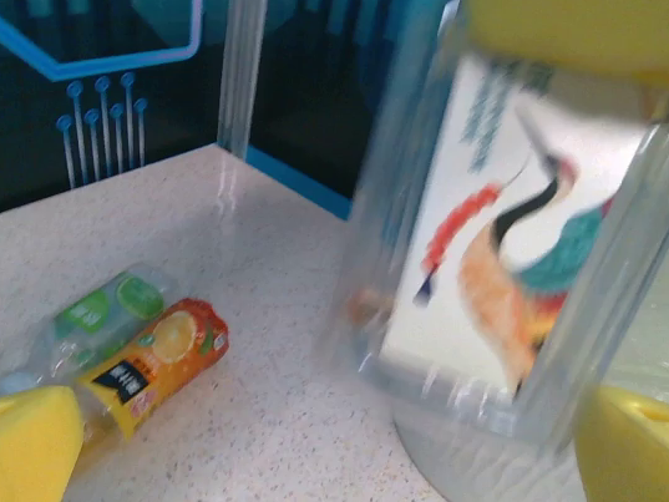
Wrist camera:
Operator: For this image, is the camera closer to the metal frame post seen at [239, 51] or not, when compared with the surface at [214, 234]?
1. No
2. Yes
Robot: 1
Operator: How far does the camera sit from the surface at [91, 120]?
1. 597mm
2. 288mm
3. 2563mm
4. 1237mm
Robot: 1
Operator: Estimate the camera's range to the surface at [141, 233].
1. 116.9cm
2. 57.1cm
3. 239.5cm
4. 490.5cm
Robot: 2
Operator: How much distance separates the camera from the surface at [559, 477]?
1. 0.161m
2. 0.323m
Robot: 2
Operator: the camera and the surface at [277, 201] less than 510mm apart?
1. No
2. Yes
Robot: 1
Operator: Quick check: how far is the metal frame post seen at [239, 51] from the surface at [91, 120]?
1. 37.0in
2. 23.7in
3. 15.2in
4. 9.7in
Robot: 4
